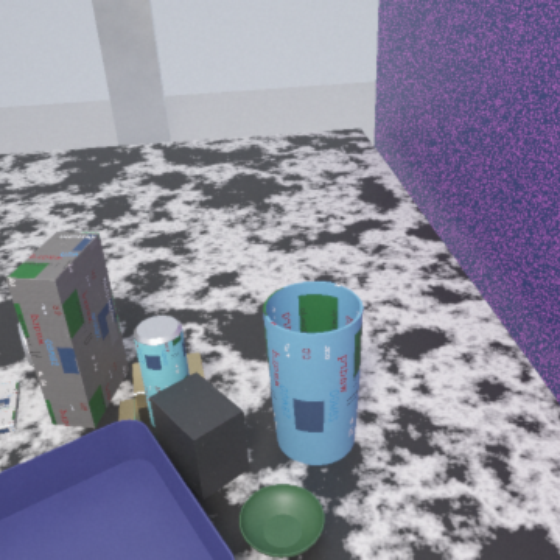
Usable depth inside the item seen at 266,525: 0.7 inches
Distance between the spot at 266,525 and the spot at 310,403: 4.9 inches
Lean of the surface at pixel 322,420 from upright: 2°
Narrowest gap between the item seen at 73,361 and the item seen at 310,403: 8.4 inches
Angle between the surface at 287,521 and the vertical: 88°
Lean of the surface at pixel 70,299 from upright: 0°
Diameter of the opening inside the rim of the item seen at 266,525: 3.1 inches
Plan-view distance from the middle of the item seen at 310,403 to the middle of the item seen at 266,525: 5.2 inches
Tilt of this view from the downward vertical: 60°
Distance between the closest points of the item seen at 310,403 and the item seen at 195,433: 1.6 inches
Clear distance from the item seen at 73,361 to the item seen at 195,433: 3.8 inches
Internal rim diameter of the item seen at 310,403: 3.7 inches
